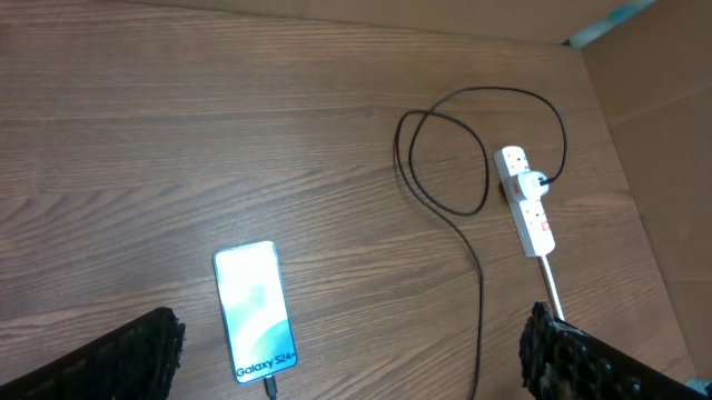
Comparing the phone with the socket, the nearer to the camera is the phone.
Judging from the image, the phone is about one hundred fifty-nine millimetres long.
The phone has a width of seventy-four millimetres.
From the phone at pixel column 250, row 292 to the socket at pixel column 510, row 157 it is five hundred ten millimetres.
